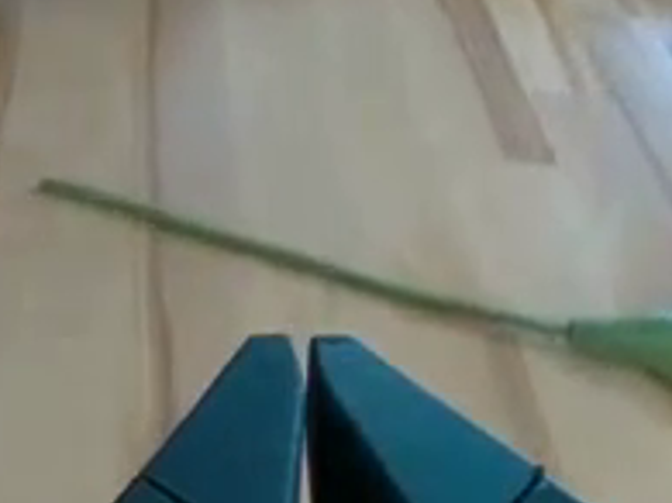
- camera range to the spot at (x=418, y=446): 8.2 cm
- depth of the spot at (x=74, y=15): 46.2 cm
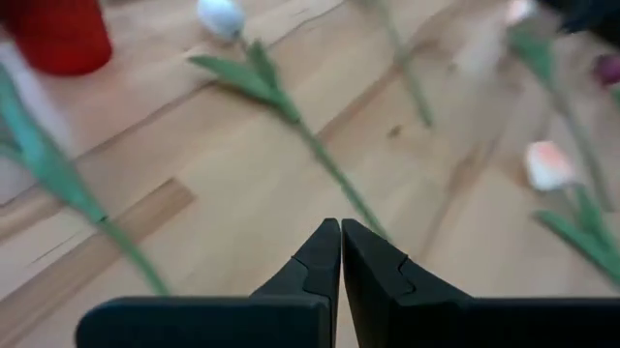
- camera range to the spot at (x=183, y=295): 17.3 cm
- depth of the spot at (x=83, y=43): 21.5 cm
